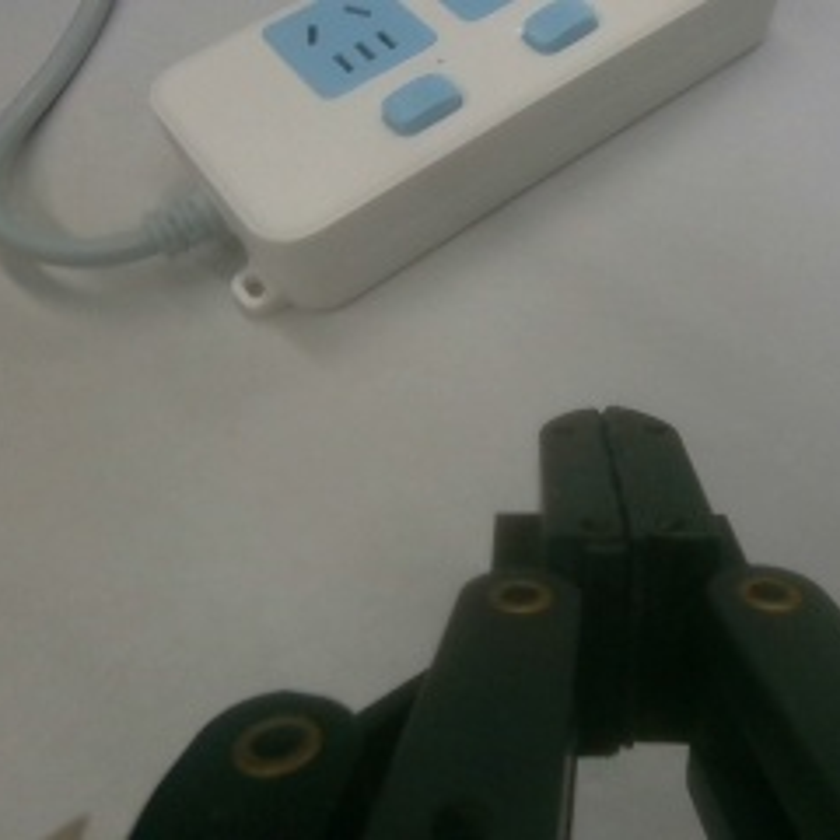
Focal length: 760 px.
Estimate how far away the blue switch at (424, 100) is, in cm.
18.8
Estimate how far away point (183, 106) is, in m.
0.183
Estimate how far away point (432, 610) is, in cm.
15.7
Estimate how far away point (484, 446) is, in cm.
17.2
